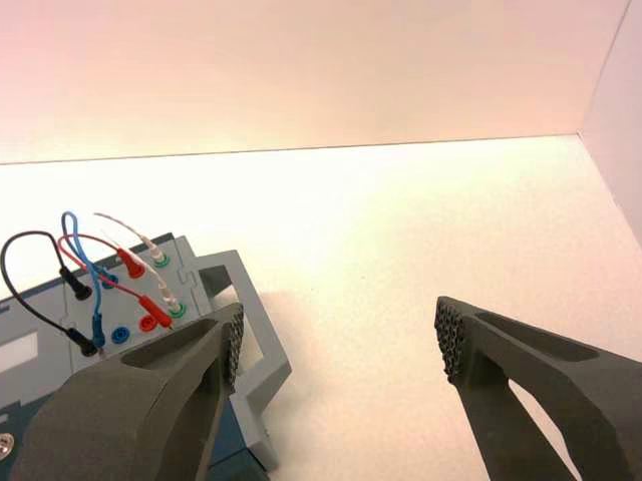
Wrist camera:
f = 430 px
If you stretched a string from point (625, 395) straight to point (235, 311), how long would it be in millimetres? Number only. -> 100
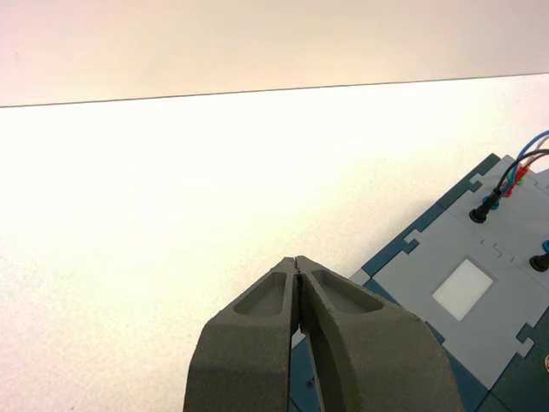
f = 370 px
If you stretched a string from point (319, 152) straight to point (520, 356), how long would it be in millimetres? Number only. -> 243
